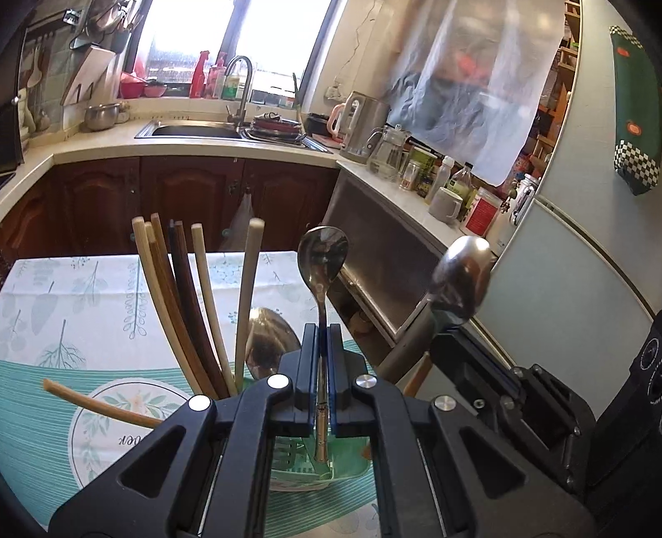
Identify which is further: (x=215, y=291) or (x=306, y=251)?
(x=215, y=291)

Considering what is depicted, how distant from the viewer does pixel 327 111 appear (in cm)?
146.3

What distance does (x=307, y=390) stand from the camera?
0.262 feet

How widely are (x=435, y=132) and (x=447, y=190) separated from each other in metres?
0.453

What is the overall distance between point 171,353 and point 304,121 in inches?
57.92

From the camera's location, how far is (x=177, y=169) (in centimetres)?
71.5

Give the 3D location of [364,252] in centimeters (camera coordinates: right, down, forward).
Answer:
(12.2, -5.8, 91.8)

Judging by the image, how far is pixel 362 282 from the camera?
3.059 feet

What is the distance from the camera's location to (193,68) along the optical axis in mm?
959

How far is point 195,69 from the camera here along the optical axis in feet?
3.004

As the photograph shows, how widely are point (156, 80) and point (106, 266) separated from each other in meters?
1.215

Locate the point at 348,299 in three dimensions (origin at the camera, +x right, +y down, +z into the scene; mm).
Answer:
(72, 126, 1069)

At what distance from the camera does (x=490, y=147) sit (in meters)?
0.809

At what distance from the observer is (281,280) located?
0.479m

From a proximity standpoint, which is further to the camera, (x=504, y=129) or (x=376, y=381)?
(x=504, y=129)

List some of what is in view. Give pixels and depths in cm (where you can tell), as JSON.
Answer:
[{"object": "gold-handled spoon", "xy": [323, 265], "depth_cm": 13.3}, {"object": "chopsticks", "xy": [179, 299]}, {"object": "green utensil basket", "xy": [347, 468]}]

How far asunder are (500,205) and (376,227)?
0.453m
